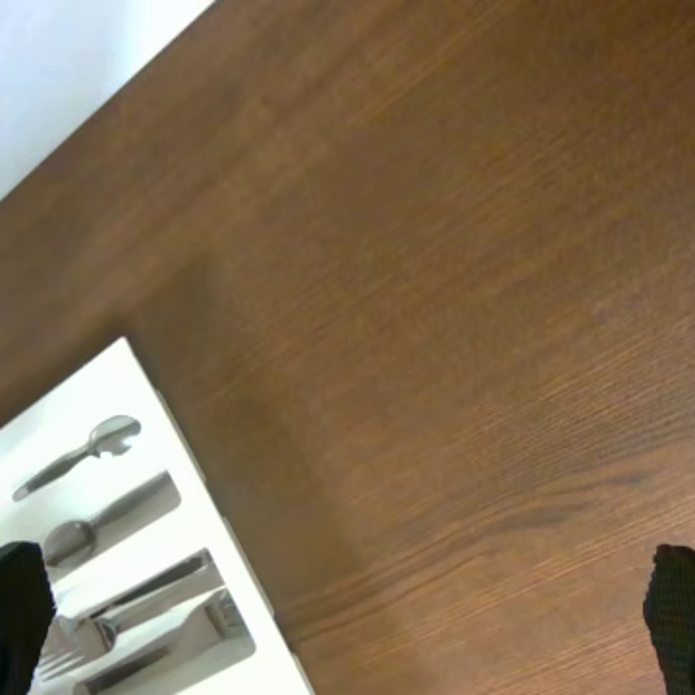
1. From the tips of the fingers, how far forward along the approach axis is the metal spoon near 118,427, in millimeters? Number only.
323
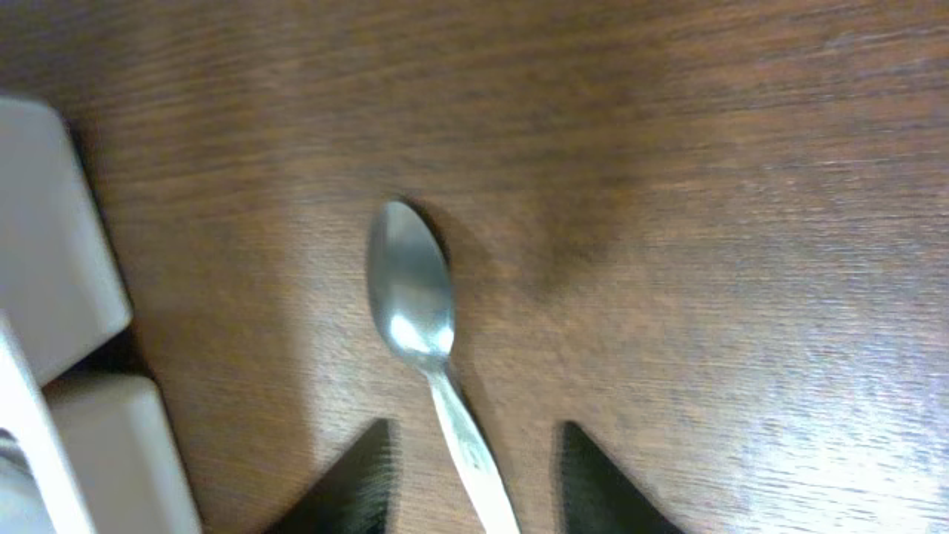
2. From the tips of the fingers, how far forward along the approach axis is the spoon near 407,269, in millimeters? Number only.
45
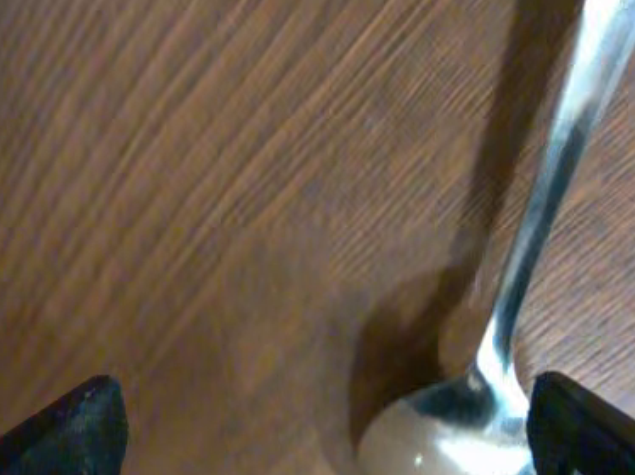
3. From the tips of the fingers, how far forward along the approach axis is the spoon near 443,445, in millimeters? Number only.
21
